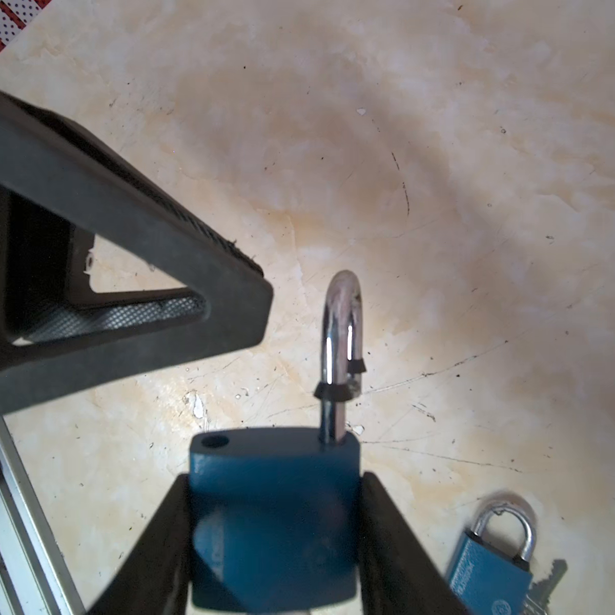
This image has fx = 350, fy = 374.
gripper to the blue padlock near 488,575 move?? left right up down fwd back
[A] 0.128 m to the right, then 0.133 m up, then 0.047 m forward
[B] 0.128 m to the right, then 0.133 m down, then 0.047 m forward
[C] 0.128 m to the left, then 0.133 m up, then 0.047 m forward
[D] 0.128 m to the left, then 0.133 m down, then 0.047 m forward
B

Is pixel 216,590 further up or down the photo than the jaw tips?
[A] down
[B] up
A

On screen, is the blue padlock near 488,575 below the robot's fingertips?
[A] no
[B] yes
B

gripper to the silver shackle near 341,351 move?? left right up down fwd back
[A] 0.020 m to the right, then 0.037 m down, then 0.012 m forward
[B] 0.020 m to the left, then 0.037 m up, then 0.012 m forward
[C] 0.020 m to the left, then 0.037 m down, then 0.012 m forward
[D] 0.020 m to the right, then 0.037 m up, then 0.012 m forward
D

